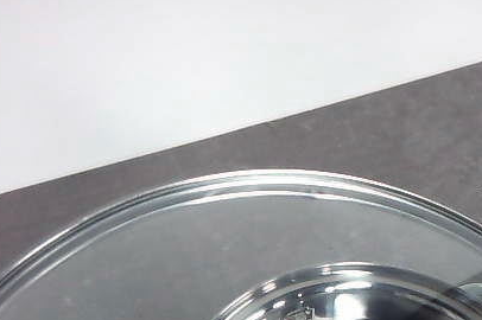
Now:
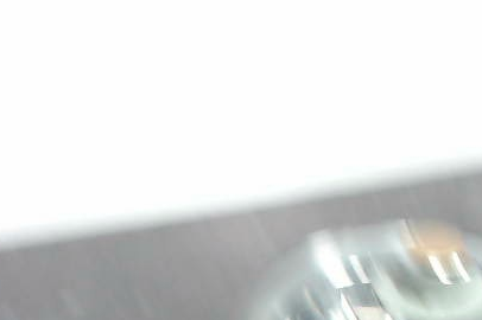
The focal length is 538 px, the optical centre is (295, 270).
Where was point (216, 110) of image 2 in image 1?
[121, 58]
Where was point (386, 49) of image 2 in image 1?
out of view
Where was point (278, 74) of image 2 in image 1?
[188, 9]
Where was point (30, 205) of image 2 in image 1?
out of view
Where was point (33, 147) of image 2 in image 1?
out of view
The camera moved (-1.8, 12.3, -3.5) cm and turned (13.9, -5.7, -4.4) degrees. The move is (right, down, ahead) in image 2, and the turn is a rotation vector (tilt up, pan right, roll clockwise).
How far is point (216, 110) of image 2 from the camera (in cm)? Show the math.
Match in image 1: (121, 58)
Lens distortion: small
With the camera's turn undone = (121, 58) rotated by (-13.9, 5.7, 4.4) degrees = (198, 192)
Disparity in y = 192 - 110 = 82 px
Pixels from centre = 192 - 270 = -78 px
Depth = (focal length × move down - pixels from centre × move ahead) / disparity = (538 × 12.3 - (-78) × (-3.5)) / 82 = (6617.4 - 273) / 82 = 6344.4 / 82 = 77.4 cm
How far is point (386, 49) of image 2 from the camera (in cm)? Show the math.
Match in image 1: out of view, so can't triangulate
Depth by eye ≈ 81.5 cm
